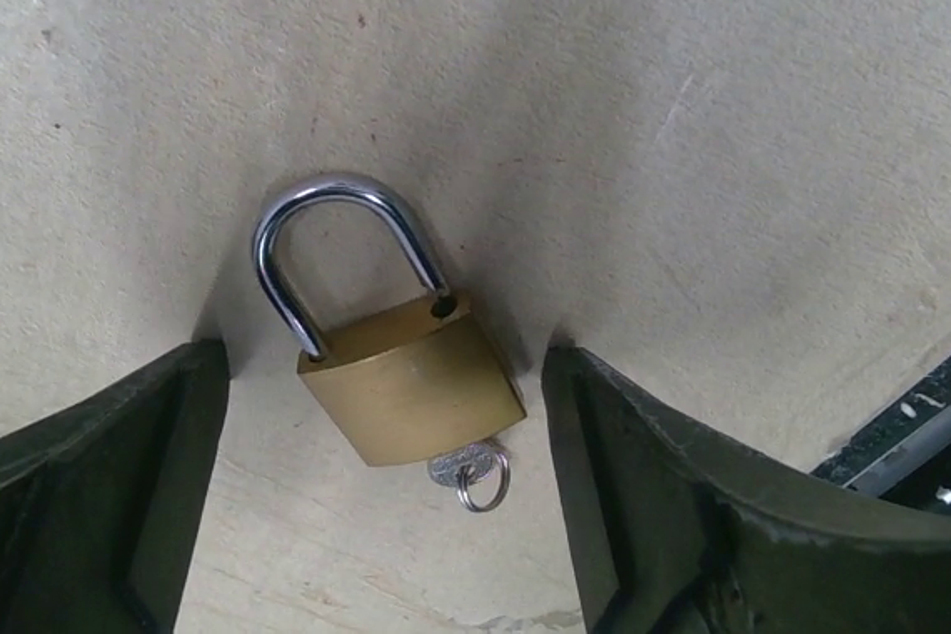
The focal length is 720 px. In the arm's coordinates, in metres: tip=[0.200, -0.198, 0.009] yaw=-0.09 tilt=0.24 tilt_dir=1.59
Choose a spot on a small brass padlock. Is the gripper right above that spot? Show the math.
Small brass padlock: at (404, 376)
Where the gripper would land: (385, 355)
Error right in the image ≈ 0.005 m
Error up in the image ≈ 0.004 m
Image right, in the arm's axes = (cos(yaw), sin(yaw)) = (cos(-0.09), sin(-0.09)) = (0.996, -0.090)
Image up, in the arm's axes = (-sin(yaw), cos(yaw)) = (0.090, 0.996)
Move = error right × image right + error up × image up = 0.005 × (0.996, -0.090) + 0.004 × (0.090, 0.996) = (0.005, 0.004) m
Target = tip + move = (0.200, -0.198) + (0.005, 0.004) = (0.205, -0.194) m
Distance to move = √(0.005² + 0.004²) = 0.006 m
Lined up (within 0.02 m)? 0.006 < 0.02, so yes
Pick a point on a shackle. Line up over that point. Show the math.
Shackle: at (336, 187)
Where the gripper would land: (385, 355)
Error right in the image ≈ -0.008 m
Error up in the image ≈ 0.040 m
Image right, in the arm's axes = (cos(yaw), sin(yaw)) = (cos(-0.09), sin(-0.09)) = (0.996, -0.090)
Image up, in the arm's axes = (-sin(yaw), cos(yaw)) = (0.090, 0.996)
Move = error right × image right + error up × image up = -0.008 × (0.996, -0.090) + 0.040 × (0.090, 0.996) = (-0.004, 0.041) m
Target = tip + move = (0.200, -0.198) + (-0.004, 0.041) = (0.196, -0.157) m
Distance to move = √((-0.004)² + 0.041²) = 0.041 m
Lined up before the move (within 0.02 m)? 0.041 ≥ 0.02, so no
